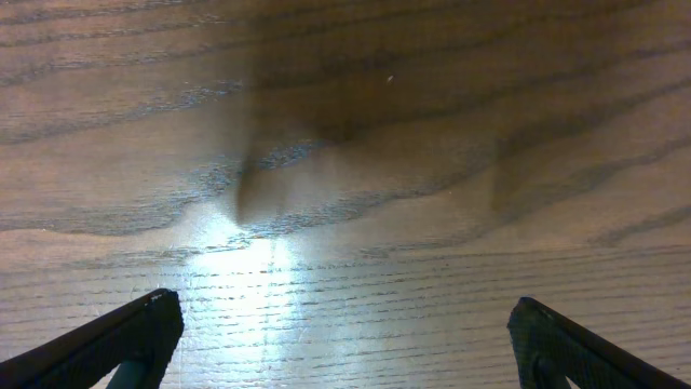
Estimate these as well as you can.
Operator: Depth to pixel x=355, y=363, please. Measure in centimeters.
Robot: 14.0
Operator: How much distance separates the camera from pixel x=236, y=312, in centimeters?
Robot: 13.5
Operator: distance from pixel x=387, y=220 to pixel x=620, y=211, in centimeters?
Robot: 8.0
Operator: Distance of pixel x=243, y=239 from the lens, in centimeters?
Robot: 12.7
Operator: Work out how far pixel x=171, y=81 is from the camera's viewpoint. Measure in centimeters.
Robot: 11.2
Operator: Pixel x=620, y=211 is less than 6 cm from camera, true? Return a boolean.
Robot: false
